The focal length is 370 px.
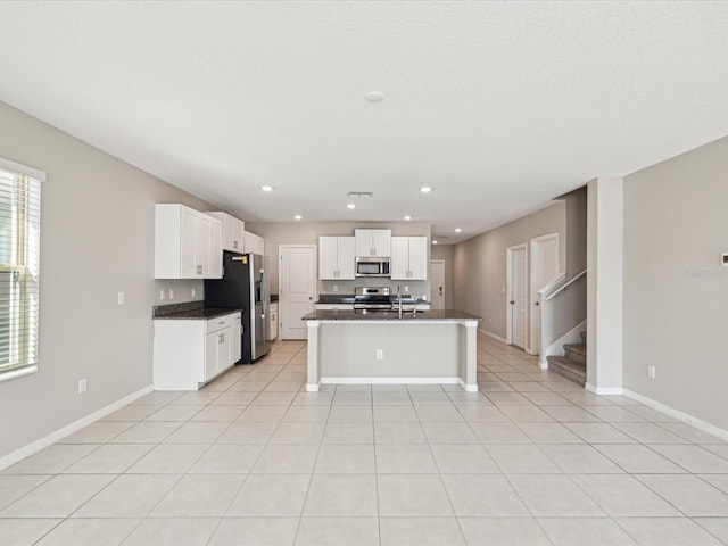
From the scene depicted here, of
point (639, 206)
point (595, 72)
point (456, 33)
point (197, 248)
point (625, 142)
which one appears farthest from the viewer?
point (197, 248)

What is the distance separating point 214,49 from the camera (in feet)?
6.26

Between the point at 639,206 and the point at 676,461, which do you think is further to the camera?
the point at 639,206

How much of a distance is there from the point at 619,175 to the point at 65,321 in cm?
565

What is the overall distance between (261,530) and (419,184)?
3833mm

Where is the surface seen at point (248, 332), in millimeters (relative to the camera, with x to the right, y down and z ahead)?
(-1769, 915, 5648)

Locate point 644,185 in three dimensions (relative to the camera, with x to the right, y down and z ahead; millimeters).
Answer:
(2962, -919, 3895)

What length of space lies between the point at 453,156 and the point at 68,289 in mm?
3596

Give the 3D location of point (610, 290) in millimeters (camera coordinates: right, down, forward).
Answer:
(2805, 201, 4199)

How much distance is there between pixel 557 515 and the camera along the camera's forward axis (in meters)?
2.05

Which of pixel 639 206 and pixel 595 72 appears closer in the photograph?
pixel 595 72

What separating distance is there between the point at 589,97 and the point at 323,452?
3085mm

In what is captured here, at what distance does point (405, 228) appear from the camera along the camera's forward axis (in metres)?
7.61

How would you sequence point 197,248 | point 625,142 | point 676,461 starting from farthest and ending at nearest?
1. point 197,248
2. point 625,142
3. point 676,461

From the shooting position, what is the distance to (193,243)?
4.61 meters

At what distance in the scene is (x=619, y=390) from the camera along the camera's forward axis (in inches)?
166

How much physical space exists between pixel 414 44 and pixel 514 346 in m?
6.61

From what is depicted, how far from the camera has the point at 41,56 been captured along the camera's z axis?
198 cm

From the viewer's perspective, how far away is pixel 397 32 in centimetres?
177

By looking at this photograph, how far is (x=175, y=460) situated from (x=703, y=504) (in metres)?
3.41

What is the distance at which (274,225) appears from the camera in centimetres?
775

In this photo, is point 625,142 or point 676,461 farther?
point 625,142

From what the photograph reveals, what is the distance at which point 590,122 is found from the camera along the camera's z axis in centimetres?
275
